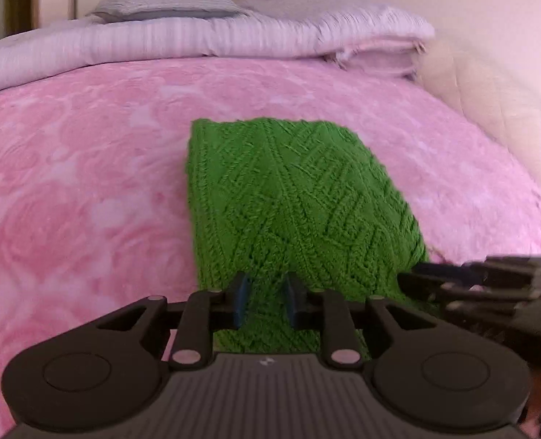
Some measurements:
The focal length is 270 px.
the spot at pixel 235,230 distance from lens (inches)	7.5
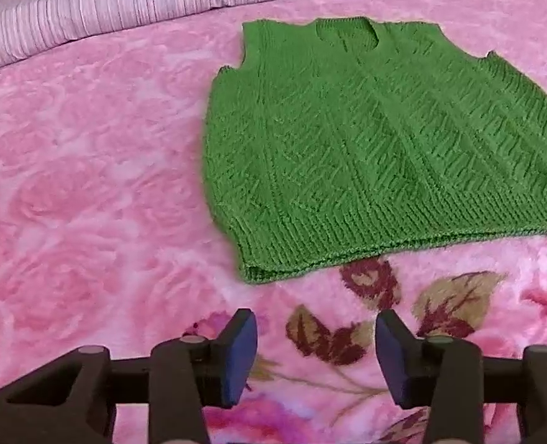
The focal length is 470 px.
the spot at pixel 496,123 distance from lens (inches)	17.9
